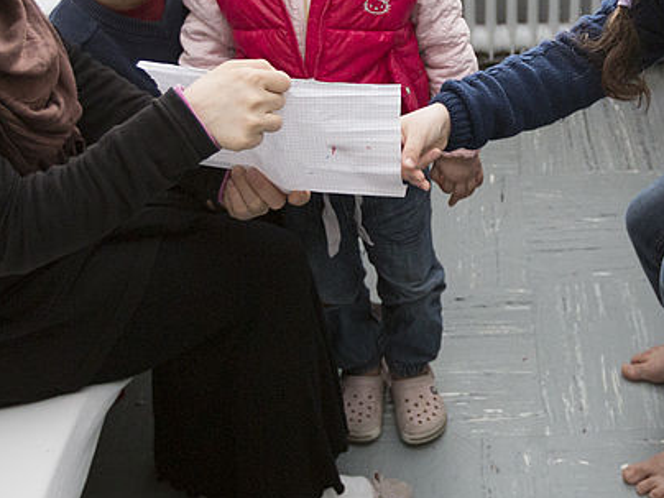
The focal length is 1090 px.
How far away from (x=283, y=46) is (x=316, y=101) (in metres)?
0.23

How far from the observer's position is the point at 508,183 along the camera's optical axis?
7.71 ft

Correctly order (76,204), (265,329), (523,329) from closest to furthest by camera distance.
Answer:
(76,204), (265,329), (523,329)

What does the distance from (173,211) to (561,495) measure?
740 millimetres

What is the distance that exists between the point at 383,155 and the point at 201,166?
284mm

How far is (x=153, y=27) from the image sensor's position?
1.66 m

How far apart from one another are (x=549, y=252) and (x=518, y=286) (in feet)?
0.41

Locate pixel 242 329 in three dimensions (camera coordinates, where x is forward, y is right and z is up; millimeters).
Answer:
(1424, -113, -101)

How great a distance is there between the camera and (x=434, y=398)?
181 centimetres

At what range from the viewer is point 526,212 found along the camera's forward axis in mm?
2259

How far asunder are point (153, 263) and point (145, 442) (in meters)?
0.58

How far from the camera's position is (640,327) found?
1948mm

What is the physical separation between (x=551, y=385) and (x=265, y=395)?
2.06 ft

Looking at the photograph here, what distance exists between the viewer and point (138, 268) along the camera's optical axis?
1372mm

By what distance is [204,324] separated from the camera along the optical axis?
1.40 metres

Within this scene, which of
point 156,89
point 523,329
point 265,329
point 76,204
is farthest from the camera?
point 523,329

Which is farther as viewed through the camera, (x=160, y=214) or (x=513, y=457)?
(x=513, y=457)

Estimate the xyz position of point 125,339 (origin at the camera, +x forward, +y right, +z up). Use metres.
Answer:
(1.37, -0.25, -0.11)

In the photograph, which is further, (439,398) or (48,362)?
(439,398)

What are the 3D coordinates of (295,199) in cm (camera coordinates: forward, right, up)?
(150, -5, 7)

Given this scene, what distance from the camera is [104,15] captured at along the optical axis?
1643 mm

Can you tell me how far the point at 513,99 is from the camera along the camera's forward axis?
59.4 inches
